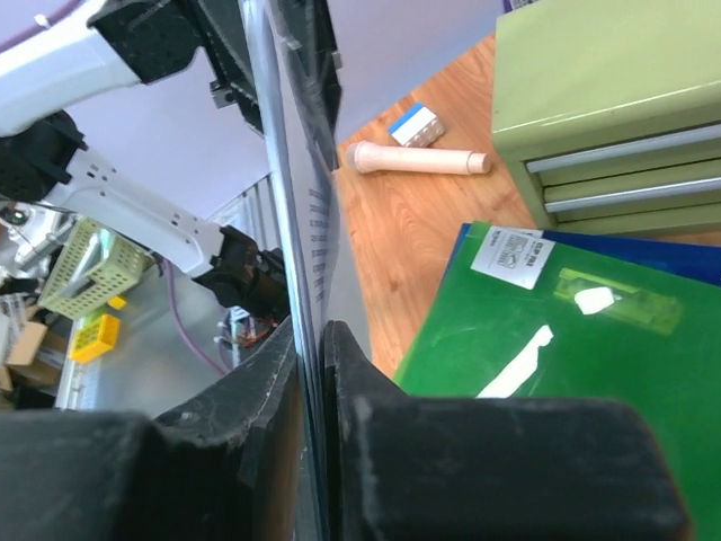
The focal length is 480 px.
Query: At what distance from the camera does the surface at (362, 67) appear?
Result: Roughly 808mm.
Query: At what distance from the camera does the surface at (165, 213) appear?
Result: Roughly 565mm.
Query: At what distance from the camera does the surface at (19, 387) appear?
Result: Roughly 2514mm.
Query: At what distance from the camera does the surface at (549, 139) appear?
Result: Roughly 397mm.
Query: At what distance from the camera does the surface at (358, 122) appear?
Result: Roughly 881mm.
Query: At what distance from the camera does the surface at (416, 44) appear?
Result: Roughly 804mm.
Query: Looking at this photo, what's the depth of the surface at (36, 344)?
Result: Roughly 2533mm.
